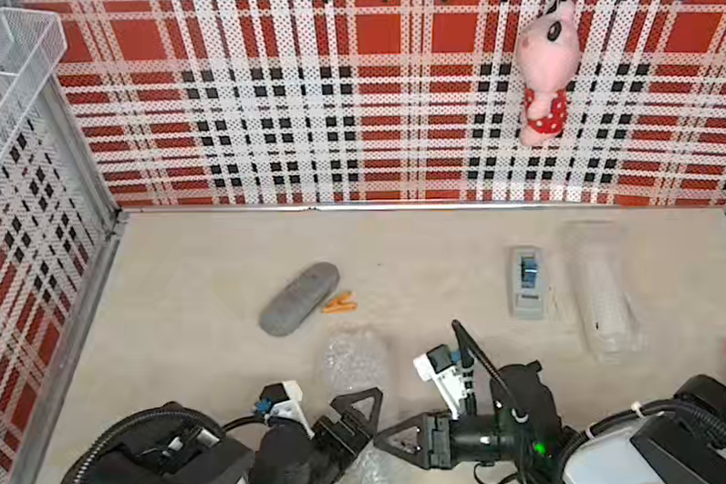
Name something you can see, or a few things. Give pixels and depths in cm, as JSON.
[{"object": "grey tape dispenser", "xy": [527, 266], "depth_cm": 107.1}, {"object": "pink hanging plush toy", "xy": [544, 58], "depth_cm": 92.5}]
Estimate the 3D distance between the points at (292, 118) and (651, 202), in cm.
68.5
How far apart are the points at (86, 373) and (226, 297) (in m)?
0.24
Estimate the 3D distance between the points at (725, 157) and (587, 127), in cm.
26.2
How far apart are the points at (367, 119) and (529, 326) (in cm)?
44.8
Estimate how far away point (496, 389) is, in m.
0.74
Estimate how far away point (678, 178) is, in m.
1.24
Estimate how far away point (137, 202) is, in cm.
127.4
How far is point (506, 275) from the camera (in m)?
1.14
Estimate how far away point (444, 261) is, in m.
1.16
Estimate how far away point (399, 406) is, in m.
0.93
